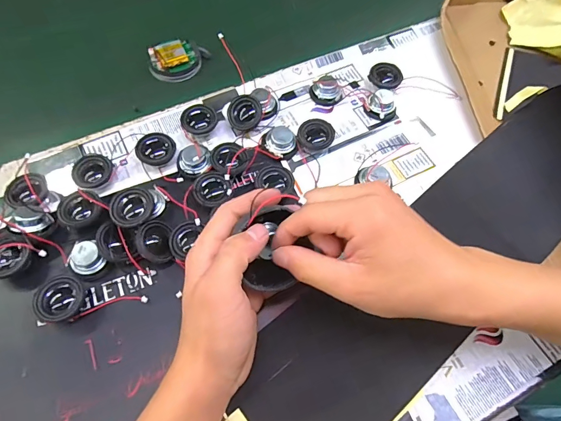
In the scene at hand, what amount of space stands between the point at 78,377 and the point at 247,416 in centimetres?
13.0

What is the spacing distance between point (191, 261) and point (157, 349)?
9.2cm

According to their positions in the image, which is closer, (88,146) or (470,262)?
(470,262)

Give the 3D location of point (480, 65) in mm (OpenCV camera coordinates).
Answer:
(236, -171, 444)

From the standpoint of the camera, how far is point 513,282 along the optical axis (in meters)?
0.235

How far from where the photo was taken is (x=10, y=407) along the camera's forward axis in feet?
0.883

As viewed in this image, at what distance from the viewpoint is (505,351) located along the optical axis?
30.0cm

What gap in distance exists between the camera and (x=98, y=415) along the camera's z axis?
0.270 m

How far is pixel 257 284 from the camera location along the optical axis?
270 millimetres

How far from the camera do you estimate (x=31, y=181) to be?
0.334m

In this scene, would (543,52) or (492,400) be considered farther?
(543,52)

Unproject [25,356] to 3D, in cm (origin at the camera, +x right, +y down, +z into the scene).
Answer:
(-19.4, 11.0, 28.5)

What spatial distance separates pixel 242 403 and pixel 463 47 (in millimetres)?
460

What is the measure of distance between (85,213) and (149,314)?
0.110 meters

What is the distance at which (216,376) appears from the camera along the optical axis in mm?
228

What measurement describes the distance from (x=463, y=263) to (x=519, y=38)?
0.375 m

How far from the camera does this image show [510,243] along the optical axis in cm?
33.6

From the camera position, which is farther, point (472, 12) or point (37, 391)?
point (472, 12)

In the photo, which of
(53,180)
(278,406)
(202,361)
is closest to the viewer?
(202,361)

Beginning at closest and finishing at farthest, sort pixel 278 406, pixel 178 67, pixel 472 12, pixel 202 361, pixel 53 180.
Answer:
1. pixel 202 361
2. pixel 278 406
3. pixel 53 180
4. pixel 178 67
5. pixel 472 12

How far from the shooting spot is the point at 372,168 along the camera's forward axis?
13.99 inches

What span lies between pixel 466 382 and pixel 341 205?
18.2 centimetres

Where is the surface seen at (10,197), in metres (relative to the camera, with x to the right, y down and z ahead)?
(-0.237, -0.012, 0.329)
